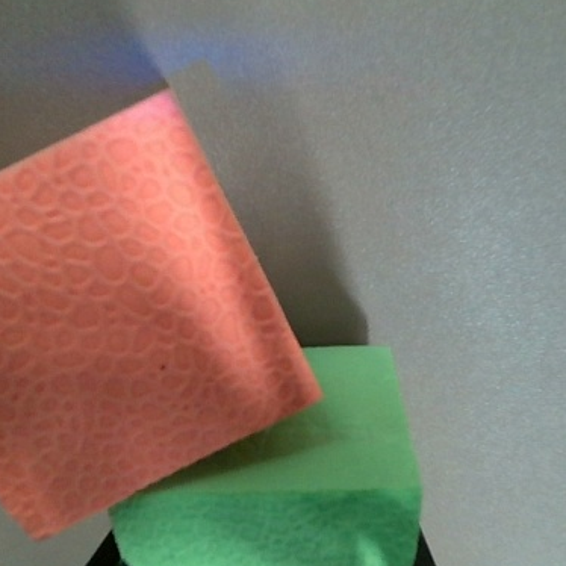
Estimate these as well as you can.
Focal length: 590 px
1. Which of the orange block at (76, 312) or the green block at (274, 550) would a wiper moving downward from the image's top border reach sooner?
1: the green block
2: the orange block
2
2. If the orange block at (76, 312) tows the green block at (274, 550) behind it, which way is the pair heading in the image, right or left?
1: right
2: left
2
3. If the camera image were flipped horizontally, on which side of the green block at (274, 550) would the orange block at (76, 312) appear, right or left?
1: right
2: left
1
